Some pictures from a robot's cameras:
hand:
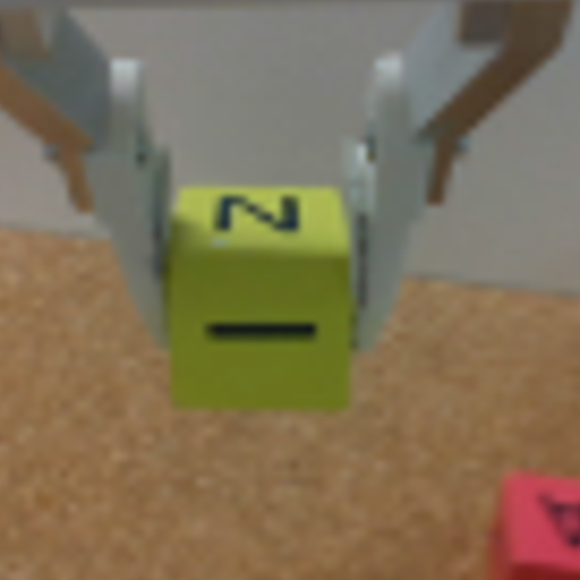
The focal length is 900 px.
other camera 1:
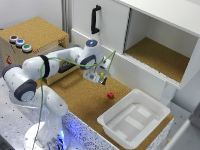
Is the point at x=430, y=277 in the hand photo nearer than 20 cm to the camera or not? no
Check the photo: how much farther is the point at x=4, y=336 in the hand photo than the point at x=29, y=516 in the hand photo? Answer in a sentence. My estimate is 7 cm.
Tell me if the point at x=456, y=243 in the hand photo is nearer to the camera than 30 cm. no
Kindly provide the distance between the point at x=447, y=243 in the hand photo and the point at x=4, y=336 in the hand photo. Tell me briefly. approx 20 cm
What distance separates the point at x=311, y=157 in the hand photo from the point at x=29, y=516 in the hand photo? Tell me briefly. Around 20 cm.
